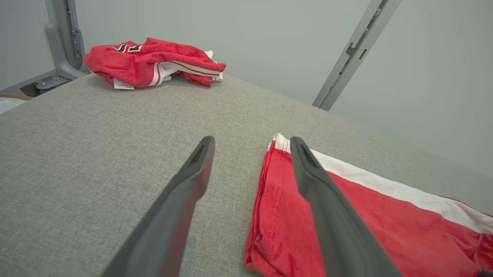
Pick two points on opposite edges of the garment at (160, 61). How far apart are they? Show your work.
Physical size ≈ 19.2 cm
Edge pixels: (86, 63), (214, 61)
Apparent size = √((214 − 86)² + (63 − 61)²) = 128 px
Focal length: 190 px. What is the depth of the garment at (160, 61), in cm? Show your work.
Distance = focal length × physical size / apparent size = 190 × 19.2 / 128 = 28.5 cm
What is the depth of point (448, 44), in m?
0.562
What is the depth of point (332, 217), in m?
0.065
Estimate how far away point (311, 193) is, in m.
0.079
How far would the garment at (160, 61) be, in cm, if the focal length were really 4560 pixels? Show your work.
Distance = focal length × physical size / apparent size = 4560 × 19.2 / 128 = 684.0 cm
